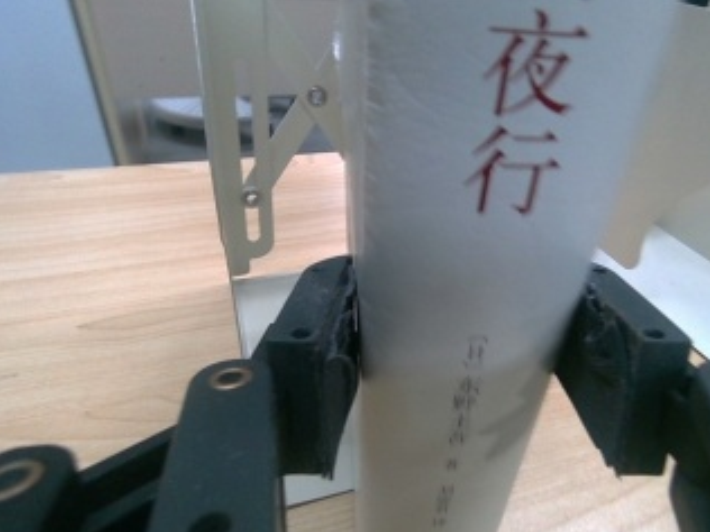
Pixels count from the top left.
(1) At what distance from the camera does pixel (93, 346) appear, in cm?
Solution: 23.3 centimetres
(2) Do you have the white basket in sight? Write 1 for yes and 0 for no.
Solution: 0
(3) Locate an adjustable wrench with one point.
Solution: adjustable wrench not found
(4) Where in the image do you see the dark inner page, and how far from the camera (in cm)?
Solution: not in view
